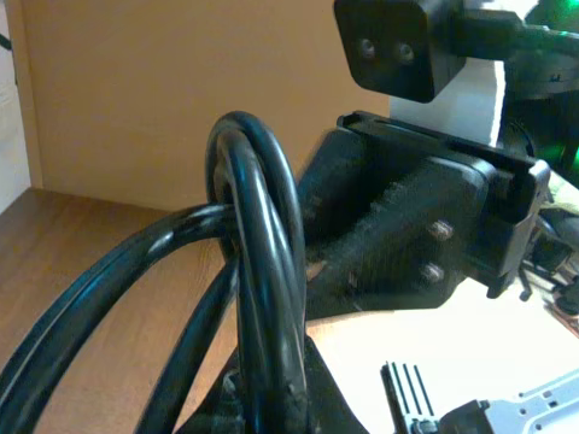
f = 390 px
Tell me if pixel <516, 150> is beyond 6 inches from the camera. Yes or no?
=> Yes
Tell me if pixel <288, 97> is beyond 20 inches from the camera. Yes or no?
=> Yes
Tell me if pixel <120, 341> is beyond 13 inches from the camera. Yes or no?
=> Yes
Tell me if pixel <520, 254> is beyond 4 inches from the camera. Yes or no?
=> Yes
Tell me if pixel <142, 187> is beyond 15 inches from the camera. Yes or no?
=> Yes
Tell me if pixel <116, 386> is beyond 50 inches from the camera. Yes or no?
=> No
